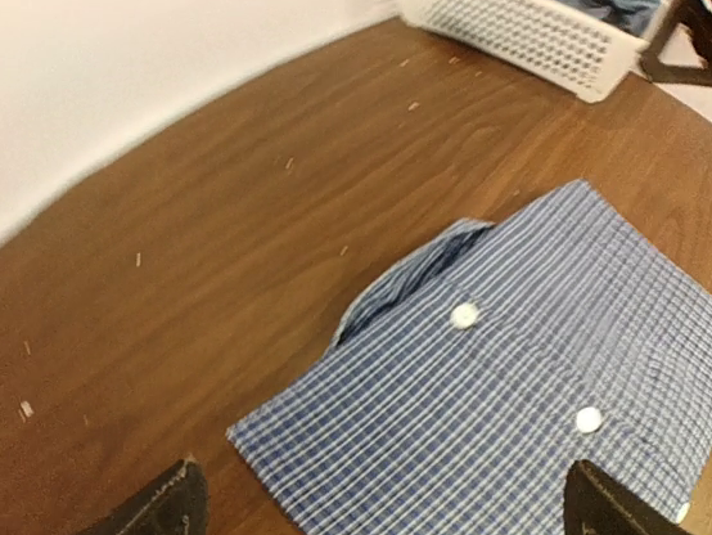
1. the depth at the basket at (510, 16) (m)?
0.381 metres.
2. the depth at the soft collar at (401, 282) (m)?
0.260 metres.
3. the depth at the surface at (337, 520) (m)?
0.176 metres.
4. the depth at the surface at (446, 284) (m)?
0.245 metres.
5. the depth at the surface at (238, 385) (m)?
0.248 metres.
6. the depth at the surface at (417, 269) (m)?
0.266 metres.
